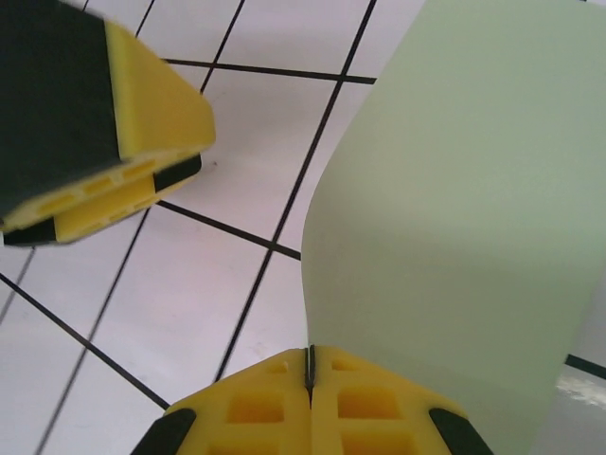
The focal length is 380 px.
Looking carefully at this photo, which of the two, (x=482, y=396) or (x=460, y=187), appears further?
(x=460, y=187)

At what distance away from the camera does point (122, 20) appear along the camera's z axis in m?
0.32

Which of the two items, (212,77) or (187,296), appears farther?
(212,77)

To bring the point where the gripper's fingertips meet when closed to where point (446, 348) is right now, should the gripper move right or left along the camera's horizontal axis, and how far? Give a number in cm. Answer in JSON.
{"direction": "right", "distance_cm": 5.5}

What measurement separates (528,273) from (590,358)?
3.4cm

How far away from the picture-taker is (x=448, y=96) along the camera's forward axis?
0.574 feet

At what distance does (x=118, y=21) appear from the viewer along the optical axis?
12.65 inches

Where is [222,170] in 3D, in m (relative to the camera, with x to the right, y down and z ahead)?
(-0.049, -0.037, 0.226)

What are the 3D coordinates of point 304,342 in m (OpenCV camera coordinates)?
(0.001, 0.052, 0.176)

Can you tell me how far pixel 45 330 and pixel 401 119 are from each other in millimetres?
267

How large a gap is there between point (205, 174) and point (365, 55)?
11.5cm

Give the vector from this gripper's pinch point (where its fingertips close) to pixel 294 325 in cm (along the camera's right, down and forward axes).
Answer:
(-0.6, 1.1, 8.7)

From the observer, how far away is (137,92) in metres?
0.09

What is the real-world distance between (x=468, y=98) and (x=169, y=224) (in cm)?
17.9

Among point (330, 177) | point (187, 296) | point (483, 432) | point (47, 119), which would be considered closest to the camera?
point (47, 119)

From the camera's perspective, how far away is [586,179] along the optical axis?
5.63 inches

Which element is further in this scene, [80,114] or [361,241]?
[361,241]

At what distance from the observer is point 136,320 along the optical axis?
8.76 inches

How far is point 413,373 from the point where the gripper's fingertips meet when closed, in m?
0.08

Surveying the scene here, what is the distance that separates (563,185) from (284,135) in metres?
0.14

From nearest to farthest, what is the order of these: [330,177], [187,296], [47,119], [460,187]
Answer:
1. [47,119]
2. [460,187]
3. [330,177]
4. [187,296]

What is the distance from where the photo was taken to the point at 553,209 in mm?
145

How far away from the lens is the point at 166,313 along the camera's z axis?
21.5 cm

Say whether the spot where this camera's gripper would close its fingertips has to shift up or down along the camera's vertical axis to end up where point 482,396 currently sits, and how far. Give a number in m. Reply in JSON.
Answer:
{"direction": "down", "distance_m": 0.028}

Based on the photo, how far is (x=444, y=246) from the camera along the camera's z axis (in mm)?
158

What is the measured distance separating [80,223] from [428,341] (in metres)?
0.15

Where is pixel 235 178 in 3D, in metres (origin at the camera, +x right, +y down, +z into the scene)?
(-0.039, -0.031, 0.219)
